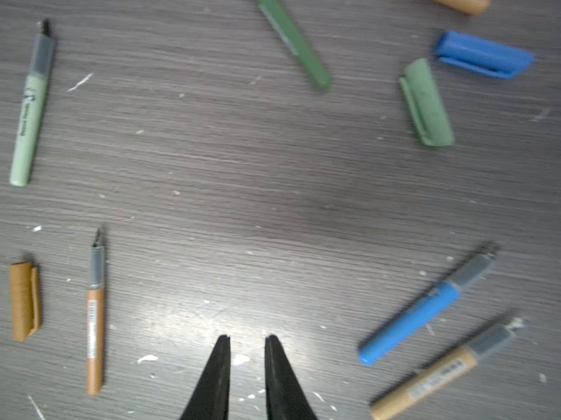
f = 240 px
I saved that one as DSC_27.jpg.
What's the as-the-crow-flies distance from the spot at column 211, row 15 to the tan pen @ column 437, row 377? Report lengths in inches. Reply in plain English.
roughly 12 in

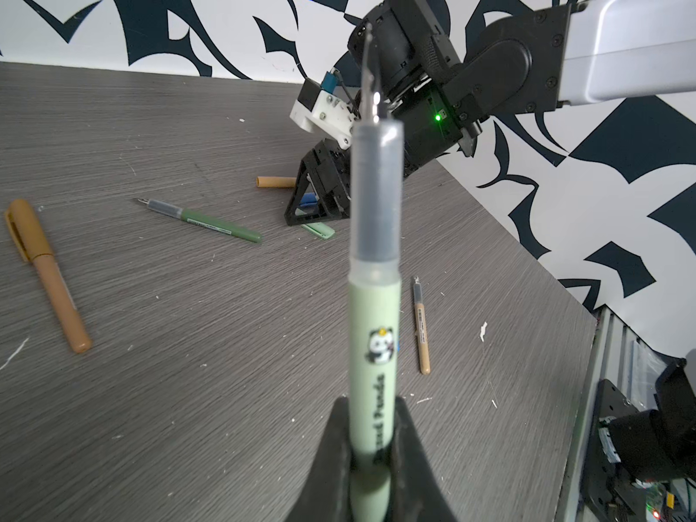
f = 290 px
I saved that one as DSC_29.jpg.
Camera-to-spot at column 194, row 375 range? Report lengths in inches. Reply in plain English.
It's about 9 in away.

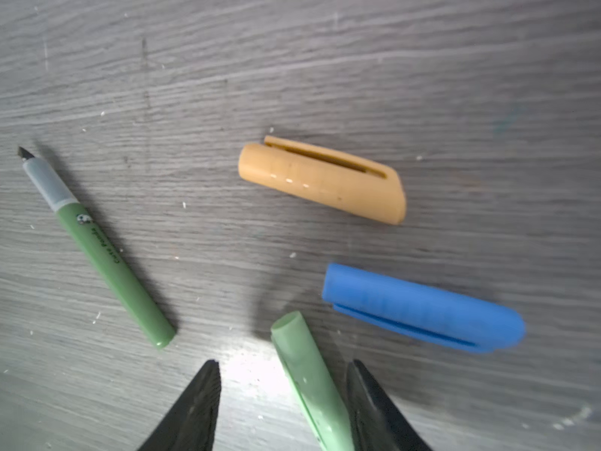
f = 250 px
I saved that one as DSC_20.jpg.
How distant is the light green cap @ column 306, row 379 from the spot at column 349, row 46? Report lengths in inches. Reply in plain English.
Looks like 4 in.

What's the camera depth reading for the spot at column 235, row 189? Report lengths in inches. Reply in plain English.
The depth is 4 in.

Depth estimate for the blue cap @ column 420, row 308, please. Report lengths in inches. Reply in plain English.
Roughly 3 in.

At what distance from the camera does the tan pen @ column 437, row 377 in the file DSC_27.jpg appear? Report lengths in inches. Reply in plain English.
Looks like 7 in.

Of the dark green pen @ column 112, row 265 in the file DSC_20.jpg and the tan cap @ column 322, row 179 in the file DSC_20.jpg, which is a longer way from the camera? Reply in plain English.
That's the dark green pen.

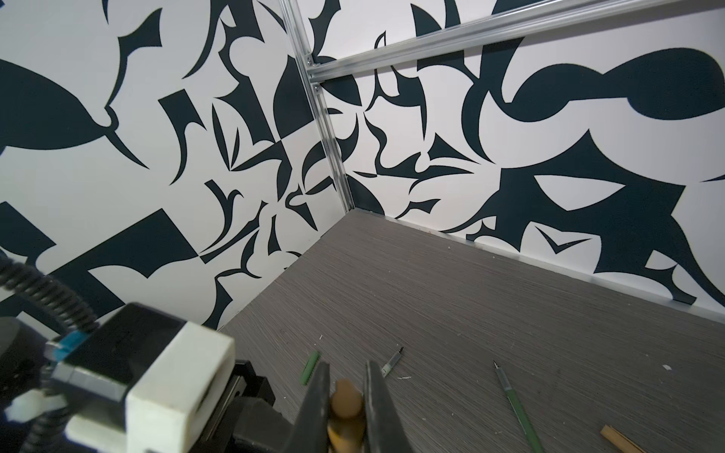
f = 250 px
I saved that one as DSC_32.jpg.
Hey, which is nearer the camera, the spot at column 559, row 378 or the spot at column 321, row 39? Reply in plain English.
The spot at column 559, row 378 is closer.

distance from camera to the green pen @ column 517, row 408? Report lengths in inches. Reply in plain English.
That's 14 in.

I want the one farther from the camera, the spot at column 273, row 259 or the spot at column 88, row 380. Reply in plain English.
Probably the spot at column 273, row 259.

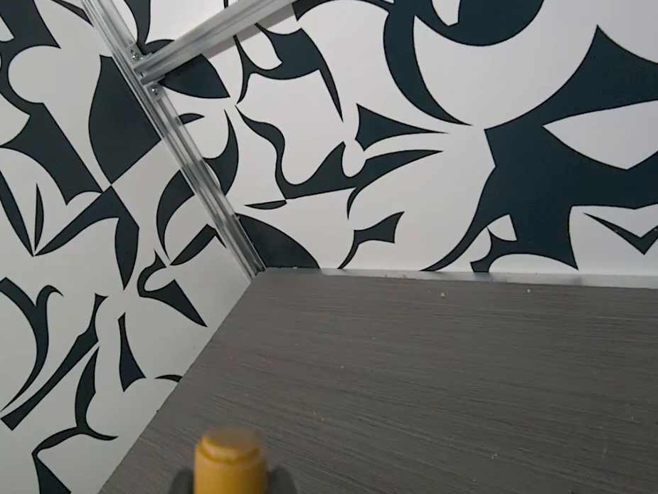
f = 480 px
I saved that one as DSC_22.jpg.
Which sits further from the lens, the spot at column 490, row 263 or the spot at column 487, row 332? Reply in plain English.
It would be the spot at column 490, row 263.

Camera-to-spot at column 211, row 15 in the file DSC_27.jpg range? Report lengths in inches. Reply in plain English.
7 in or so.

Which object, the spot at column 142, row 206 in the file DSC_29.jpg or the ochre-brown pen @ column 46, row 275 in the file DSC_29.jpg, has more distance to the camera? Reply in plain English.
The spot at column 142, row 206 in the file DSC_29.jpg is farther.

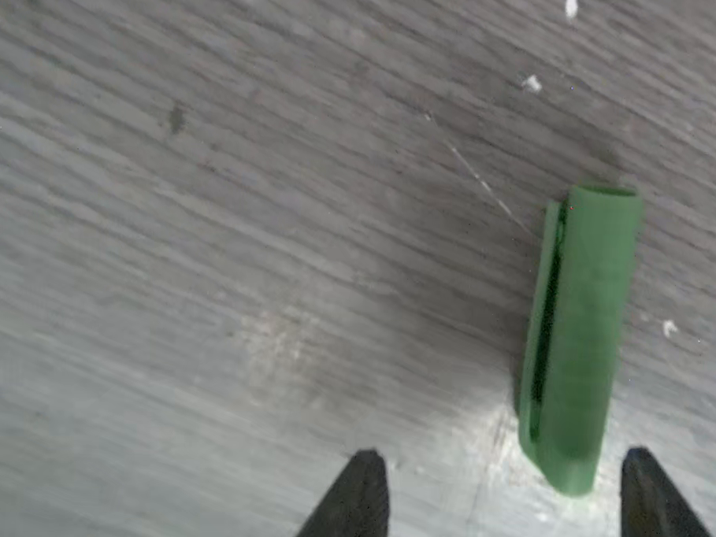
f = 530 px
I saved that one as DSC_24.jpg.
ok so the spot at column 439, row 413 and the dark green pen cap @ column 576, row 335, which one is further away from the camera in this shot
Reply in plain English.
I'd go with the spot at column 439, row 413.

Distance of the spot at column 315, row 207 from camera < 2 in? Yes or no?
no

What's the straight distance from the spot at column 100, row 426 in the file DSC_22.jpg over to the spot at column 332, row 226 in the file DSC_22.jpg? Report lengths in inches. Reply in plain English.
Best guess: 19 in.

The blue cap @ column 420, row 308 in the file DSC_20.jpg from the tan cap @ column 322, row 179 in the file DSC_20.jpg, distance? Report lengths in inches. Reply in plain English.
2 in or so.

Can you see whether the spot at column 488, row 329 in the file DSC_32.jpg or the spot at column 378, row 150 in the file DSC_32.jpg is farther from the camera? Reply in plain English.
I'd go with the spot at column 378, row 150 in the file DSC_32.jpg.

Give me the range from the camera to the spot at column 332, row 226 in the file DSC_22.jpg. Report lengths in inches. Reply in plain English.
Roughly 31 in.

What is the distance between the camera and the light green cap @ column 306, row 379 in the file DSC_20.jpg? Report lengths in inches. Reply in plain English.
Roughly 4 in.

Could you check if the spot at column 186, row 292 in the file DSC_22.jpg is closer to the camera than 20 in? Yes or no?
no

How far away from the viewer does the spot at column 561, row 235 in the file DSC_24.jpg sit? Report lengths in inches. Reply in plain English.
Depth: 4 in.

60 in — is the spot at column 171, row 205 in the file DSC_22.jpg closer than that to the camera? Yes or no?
yes

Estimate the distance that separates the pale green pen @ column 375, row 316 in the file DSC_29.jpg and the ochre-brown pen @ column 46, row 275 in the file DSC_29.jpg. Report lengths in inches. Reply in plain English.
About 11 in, straight-line.

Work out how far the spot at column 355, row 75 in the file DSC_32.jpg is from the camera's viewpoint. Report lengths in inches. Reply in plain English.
I'd say 24 in.

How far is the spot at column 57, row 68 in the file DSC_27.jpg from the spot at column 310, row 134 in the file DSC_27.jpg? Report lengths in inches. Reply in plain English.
Best guess: 8 in.

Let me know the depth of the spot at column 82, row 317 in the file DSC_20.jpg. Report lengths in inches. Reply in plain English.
Depth: 5 in.

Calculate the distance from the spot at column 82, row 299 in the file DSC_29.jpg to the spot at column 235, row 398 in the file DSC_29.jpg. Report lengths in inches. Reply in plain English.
Roughly 5 in.

